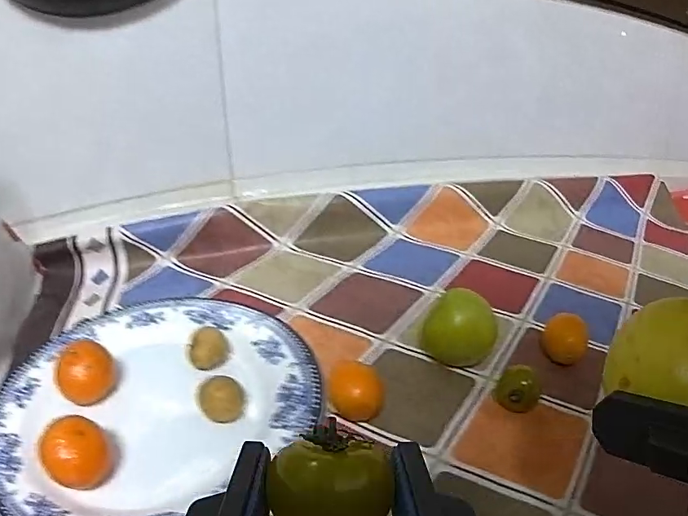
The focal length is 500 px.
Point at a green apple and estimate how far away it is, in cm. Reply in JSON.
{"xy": [460, 328], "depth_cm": 29.9}
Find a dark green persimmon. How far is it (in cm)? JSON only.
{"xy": [329, 491], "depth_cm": 10.4}
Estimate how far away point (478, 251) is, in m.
0.45
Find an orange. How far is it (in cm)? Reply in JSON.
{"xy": [356, 391], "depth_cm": 27.5}
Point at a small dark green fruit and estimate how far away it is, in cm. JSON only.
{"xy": [517, 389], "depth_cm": 27.4}
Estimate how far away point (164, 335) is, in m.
0.35
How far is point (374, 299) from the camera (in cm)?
39.0
